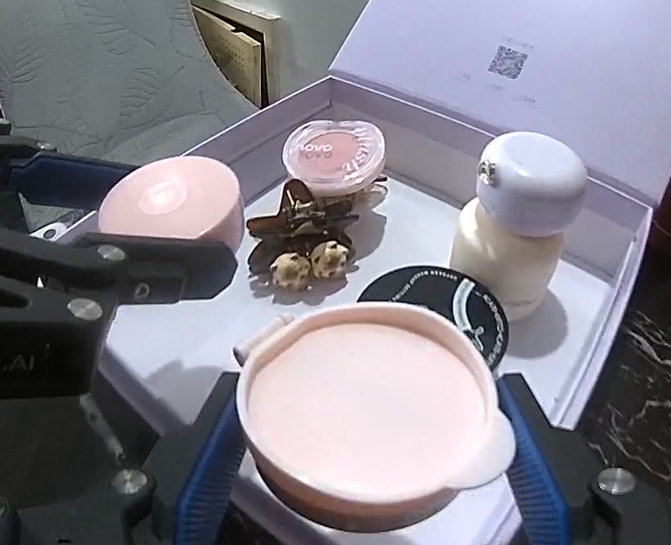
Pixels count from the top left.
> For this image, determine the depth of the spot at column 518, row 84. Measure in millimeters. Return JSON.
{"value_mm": 264}
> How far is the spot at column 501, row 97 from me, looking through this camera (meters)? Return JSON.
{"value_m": 0.268}
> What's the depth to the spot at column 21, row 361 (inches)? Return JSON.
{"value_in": 3.2}
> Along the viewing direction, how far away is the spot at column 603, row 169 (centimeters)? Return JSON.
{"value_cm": 24.0}
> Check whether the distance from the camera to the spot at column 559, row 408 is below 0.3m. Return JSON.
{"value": true}
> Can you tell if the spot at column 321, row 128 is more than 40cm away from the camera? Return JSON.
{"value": false}
